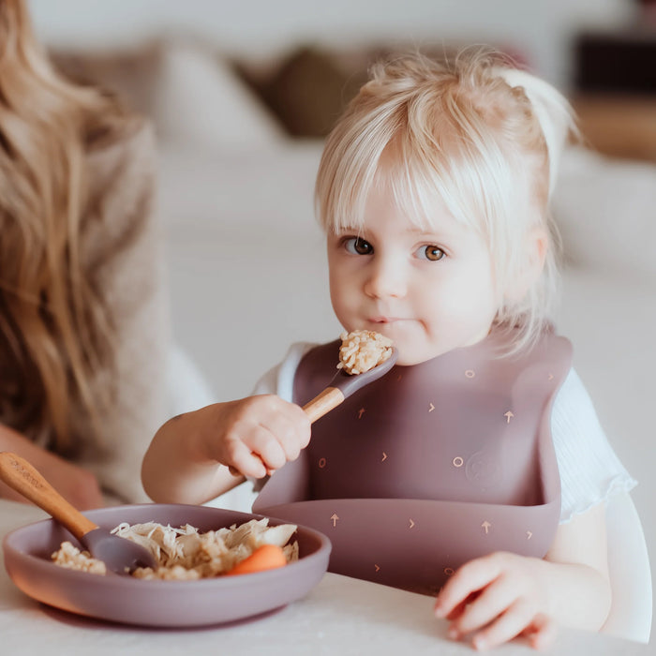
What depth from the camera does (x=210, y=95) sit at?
2988 mm

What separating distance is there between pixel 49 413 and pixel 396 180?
2.44 feet

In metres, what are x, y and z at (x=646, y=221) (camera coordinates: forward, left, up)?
(1.66, -0.53, 0.18)

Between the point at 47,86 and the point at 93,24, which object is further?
the point at 93,24

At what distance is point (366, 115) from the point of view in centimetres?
64

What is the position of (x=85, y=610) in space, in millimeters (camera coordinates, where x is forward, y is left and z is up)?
(500, 122, -142)

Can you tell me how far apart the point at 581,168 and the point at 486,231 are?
4.49 ft

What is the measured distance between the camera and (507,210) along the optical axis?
63cm

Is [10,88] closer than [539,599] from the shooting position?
No

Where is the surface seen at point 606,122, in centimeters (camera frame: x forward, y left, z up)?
(464, -130, 96)

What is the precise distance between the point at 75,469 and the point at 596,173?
3.82 feet

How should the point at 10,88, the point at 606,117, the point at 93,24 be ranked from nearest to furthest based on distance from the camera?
the point at 10,88 < the point at 93,24 < the point at 606,117

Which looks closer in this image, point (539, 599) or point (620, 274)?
point (539, 599)

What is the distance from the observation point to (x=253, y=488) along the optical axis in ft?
2.47

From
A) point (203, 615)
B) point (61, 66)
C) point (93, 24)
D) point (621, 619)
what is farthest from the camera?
point (93, 24)

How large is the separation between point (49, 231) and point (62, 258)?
0.12 ft

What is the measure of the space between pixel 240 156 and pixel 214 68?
2.60ft

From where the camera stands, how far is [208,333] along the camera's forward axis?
1.55 m

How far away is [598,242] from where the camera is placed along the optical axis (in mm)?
1628

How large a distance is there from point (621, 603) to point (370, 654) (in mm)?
199

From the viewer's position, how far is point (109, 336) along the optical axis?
1.25 m

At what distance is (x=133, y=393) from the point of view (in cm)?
124

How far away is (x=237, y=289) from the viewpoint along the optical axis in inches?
66.3
